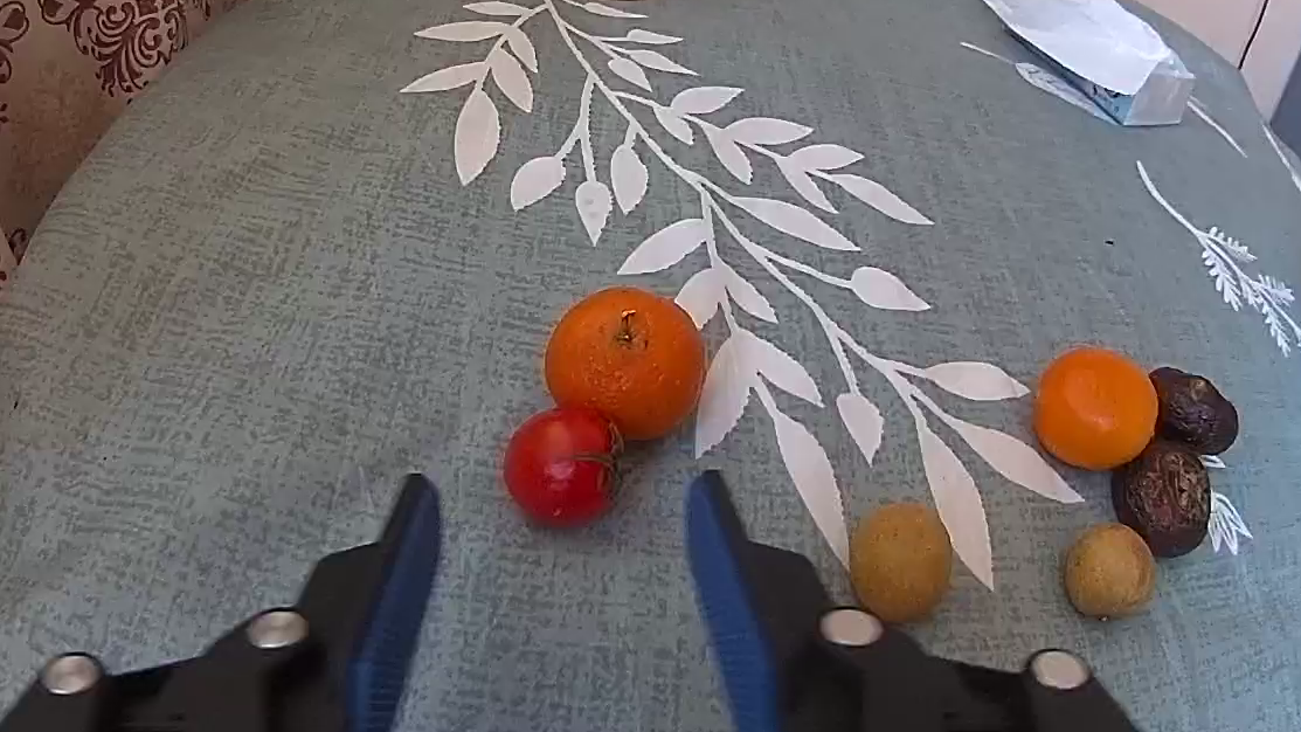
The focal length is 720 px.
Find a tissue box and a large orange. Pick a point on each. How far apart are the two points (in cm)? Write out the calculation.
Tissue box: at (1164, 92), depth ≈ 32.1 cm
Large orange: at (625, 351), depth ≈ 16.2 cm
Offset in the image plane ≈ 39.3 cm
Depth offset = 32.1 - 16.2 = 15.9 cm
Straight-line distance = √(offset in the image plane² + depth offset²) = √(39.3² + 15.9²) = 42.4 cm
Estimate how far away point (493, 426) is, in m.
0.179
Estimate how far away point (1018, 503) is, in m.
0.171
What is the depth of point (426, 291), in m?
0.206
